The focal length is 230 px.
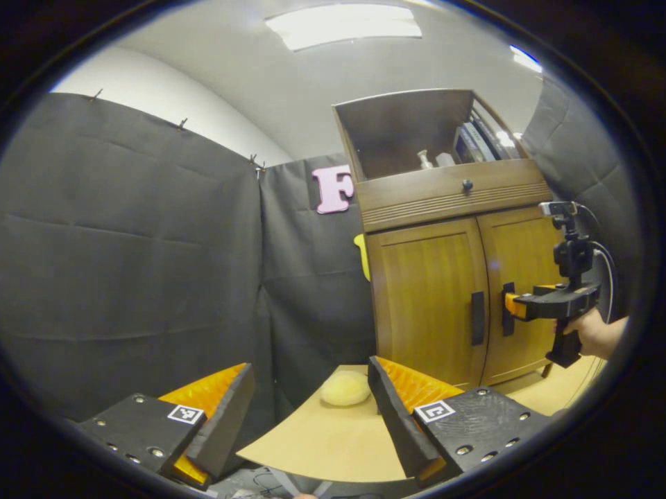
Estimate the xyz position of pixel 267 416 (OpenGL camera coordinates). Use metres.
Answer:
(-0.294, -0.958, -0.779)

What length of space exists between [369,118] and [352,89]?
171.9 centimetres

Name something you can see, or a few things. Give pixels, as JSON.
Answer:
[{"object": "table", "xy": [309, 443]}]

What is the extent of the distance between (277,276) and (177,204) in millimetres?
704

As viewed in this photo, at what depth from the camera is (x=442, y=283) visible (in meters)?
0.55

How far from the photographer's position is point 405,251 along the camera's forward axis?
22.76 inches

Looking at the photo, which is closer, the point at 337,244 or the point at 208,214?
the point at 208,214

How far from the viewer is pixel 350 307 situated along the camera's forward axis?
1.18 m

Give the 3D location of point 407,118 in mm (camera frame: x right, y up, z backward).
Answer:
(377, 703, -843)

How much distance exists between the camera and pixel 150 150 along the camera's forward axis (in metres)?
0.70

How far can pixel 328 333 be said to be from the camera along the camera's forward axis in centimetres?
115.8

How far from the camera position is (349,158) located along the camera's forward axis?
702mm

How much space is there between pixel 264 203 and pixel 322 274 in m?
0.66

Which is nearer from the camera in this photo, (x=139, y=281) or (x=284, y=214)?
(x=139, y=281)

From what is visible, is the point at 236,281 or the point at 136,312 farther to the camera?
the point at 236,281

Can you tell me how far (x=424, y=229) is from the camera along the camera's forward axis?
1.858ft

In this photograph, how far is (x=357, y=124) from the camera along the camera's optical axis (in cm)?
91.3

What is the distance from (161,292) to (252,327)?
0.50 meters
